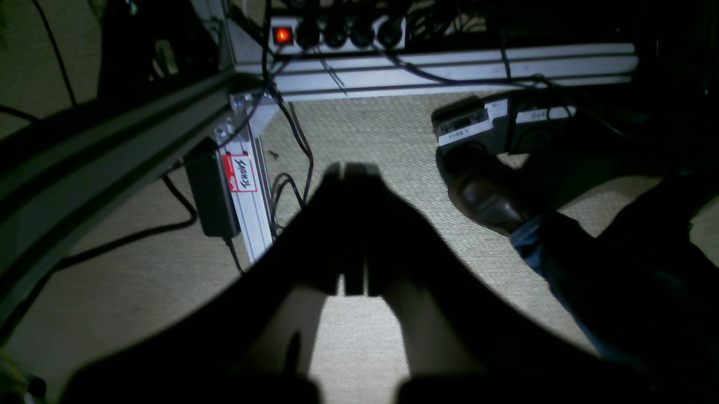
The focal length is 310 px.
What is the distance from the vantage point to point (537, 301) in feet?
2.980

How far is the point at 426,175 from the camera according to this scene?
0.694 metres

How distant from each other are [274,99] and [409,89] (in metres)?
0.245

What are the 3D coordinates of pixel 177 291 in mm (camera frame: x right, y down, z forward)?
(-539, 264, 906)

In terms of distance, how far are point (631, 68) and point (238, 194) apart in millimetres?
761

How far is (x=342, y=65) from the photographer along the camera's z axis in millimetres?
543

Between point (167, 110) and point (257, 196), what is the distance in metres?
0.346

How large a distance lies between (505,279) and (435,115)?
52.1 cm

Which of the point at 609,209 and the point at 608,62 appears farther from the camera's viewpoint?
the point at 609,209

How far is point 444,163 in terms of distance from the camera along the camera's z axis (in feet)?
2.109

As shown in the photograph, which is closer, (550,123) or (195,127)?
(195,127)

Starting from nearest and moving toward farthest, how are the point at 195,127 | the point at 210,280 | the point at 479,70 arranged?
the point at 195,127, the point at 479,70, the point at 210,280

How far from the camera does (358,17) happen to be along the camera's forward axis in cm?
50.9

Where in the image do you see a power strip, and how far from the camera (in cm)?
[338,35], 51.7 cm

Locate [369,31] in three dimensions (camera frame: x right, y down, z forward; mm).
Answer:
(16, -286, 514)

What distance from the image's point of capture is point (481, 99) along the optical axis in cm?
59.4

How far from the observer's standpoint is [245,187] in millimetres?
649

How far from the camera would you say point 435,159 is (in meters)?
0.676
